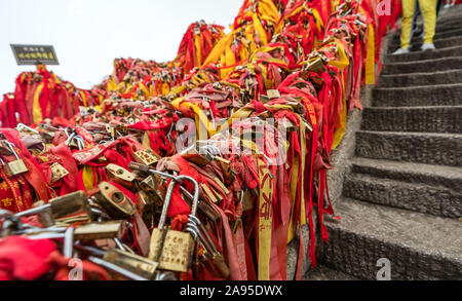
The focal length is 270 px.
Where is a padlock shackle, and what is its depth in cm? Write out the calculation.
Pixel: (170, 192)
Endpoints: (158, 227), (192, 178)
Apparent size = √((192 − 158)² + (227 − 178)²) = 60 px
Real size ≈ 7.5 cm
Depth = focal length × real size ÷ apparent size = 270 × 7.5 ÷ 60 = 33.8 cm
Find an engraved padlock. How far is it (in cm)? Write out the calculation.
Pixel: (172, 239)
Endpoints: (168, 269), (185, 176)
Apparent size = √((185 − 168)² + (269 − 176)²) = 95 px
Real size ≈ 10.0 cm
Depth = focal length × real size ÷ apparent size = 270 × 10.0 ÷ 95 = 28.4 cm
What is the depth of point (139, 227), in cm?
31.4
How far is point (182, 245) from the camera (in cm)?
29.4
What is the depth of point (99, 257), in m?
0.265
